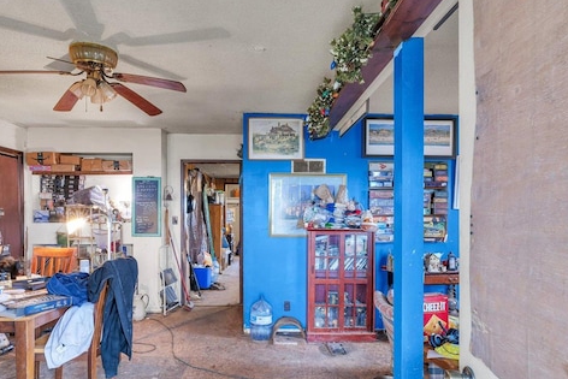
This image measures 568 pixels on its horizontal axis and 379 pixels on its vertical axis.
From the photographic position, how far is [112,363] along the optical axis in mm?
2531

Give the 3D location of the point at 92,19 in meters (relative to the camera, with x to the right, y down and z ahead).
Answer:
(-1.13, -1.00, 2.13)

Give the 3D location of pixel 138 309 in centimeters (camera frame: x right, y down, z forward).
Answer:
(-187, 155, 451)

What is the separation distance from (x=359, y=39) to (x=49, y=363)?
2.70 metres

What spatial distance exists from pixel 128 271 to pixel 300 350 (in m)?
1.88

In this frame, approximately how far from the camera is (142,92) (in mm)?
3411

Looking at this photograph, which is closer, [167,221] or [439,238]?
[439,238]

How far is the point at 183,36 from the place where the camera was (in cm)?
235

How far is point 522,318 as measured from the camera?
2.56 feet

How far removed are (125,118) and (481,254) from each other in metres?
4.36

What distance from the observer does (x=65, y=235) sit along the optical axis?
4850 millimetres

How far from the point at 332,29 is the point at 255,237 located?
2531 millimetres

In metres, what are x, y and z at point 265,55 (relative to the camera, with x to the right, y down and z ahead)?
(-0.14, -0.98, 2.64)

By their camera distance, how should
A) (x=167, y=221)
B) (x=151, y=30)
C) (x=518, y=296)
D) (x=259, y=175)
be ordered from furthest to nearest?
(x=167, y=221), (x=259, y=175), (x=151, y=30), (x=518, y=296)

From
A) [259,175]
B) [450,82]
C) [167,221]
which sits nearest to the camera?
[450,82]

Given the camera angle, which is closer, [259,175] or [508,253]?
[508,253]

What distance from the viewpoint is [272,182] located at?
4209 mm

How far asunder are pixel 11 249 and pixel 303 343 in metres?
3.96

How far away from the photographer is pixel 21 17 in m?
2.11

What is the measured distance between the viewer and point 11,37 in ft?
7.67

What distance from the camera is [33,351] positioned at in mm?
2081

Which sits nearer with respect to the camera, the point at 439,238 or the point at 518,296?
the point at 518,296

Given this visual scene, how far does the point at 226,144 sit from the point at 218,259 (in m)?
3.47
